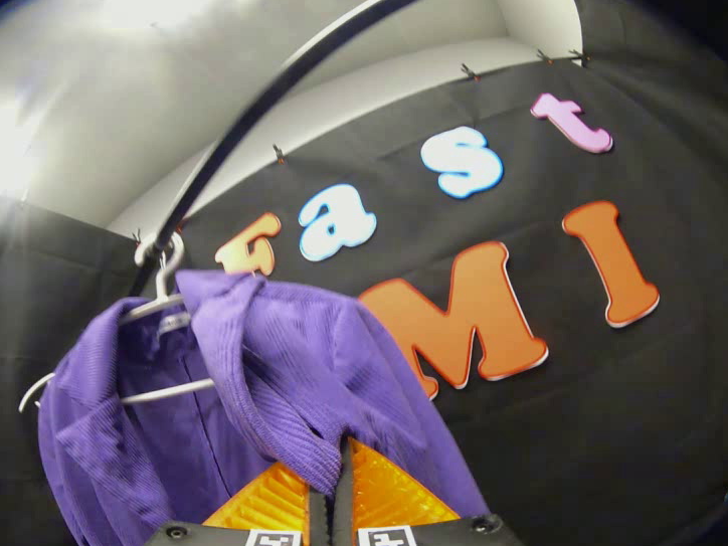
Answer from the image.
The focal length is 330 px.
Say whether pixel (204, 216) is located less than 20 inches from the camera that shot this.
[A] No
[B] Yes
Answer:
A
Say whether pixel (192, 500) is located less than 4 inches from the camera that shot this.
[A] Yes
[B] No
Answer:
B
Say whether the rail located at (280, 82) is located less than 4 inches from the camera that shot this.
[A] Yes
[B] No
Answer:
B
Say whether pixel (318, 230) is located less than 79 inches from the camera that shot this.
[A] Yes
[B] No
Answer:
A
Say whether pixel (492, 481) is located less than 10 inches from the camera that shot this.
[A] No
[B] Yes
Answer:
A
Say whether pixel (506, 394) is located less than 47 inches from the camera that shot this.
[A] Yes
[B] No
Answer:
A
